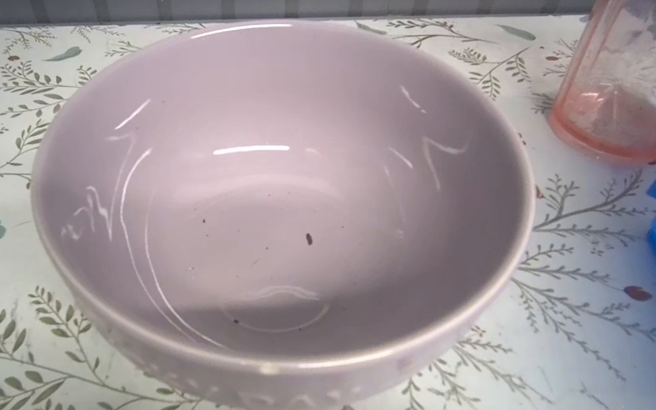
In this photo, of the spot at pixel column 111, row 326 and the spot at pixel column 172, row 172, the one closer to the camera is the spot at pixel column 111, row 326.
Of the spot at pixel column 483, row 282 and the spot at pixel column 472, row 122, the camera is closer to the spot at pixel column 483, row 282.
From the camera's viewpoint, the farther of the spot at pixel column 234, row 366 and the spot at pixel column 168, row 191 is the spot at pixel column 168, row 191.
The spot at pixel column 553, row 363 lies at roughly 17.4 centimetres from the camera.
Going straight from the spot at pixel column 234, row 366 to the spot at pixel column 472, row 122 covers 12.2 centimetres.
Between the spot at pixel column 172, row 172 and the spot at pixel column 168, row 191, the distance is 0.9 centimetres.
